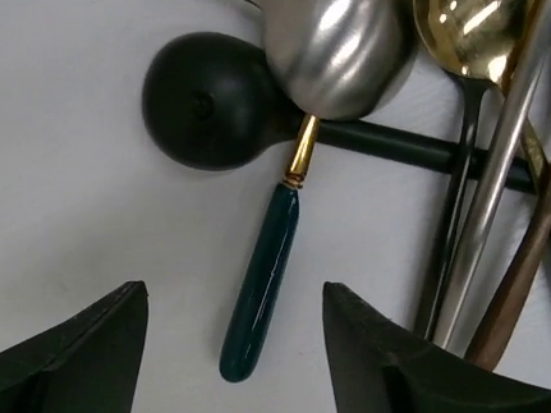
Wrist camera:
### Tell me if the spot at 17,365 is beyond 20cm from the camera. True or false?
False.

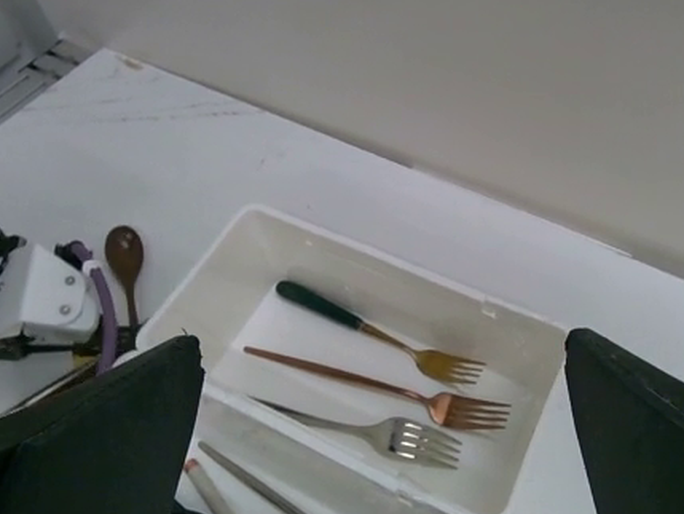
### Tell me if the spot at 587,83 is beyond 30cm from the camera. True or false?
True.

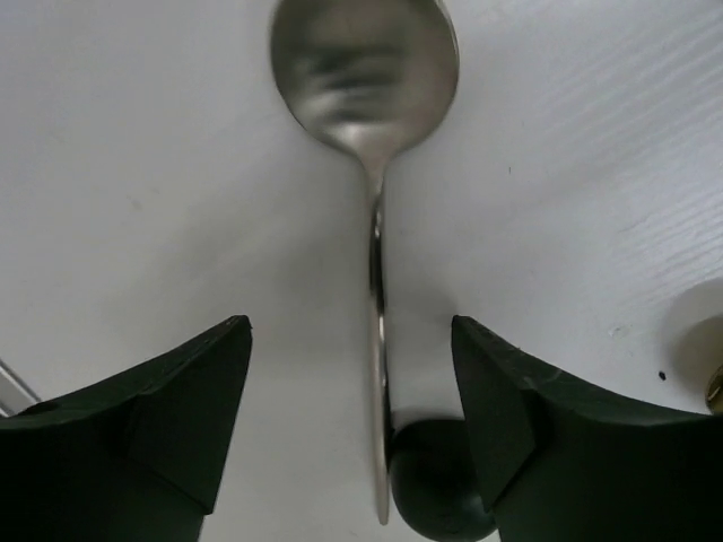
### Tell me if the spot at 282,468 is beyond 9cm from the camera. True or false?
True.

